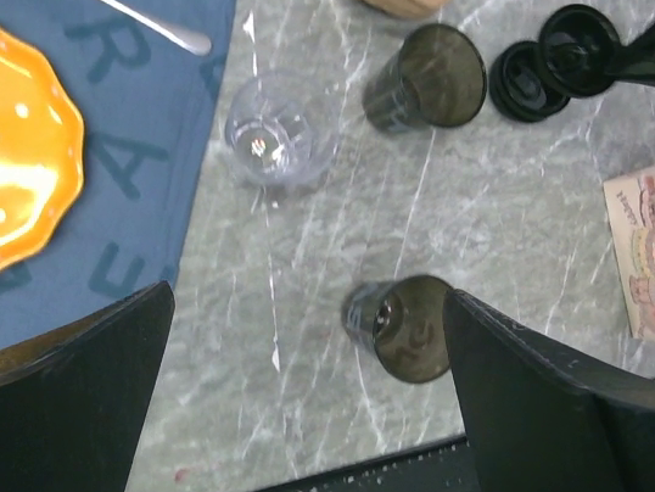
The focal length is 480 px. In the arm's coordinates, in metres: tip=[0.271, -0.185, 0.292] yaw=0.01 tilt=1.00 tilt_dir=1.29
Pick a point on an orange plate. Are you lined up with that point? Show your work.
Orange plate: pixel (7, 121)
Where the gripper would land if lowered vertically: (185, 277)
Gap right in the picture ≈ -0.134 m
Gap up in the picture ≈ 0.114 m
Picture right, in the arm's axes = (cos(yaw), sin(yaw)) = (cos(0.01), sin(0.01)) = (1.000, 0.010)
Picture up, in the arm's axes = (-sin(yaw), cos(yaw)) = (-0.010, 1.000)
Move = gap right × picture right + gap up × picture up = -0.134 × (1.000, 0.010) + 0.114 × (-0.010, 1.000) = (-0.135, 0.113) m
Goal = tip + move = (0.271, -0.185) + (-0.135, 0.113) = (0.136, -0.072) m
Length of the move = √((-0.135)² + 0.113²) = 0.176 m
Lined up (within 0.02 m)? 0.176 ≥ 0.02, so no
